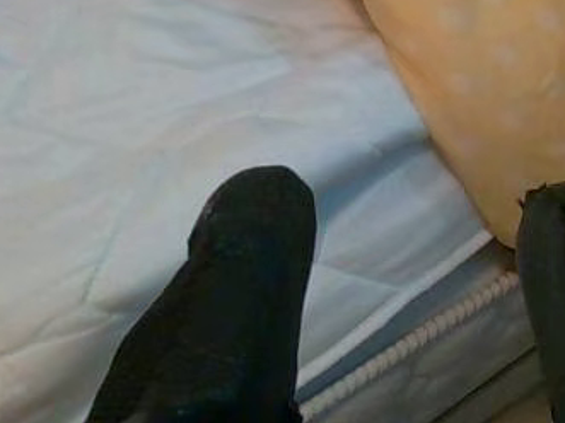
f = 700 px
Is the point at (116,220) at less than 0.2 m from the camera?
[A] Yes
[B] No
[B]
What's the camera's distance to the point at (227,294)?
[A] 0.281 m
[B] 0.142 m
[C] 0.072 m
[C]
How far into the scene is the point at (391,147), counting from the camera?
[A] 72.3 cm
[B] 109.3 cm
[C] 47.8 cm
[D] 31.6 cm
[D]
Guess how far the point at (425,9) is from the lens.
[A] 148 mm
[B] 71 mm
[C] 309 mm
[C]
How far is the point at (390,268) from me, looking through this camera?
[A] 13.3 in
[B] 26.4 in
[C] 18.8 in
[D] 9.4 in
[A]
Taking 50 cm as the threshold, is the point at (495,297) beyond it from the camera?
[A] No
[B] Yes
[A]
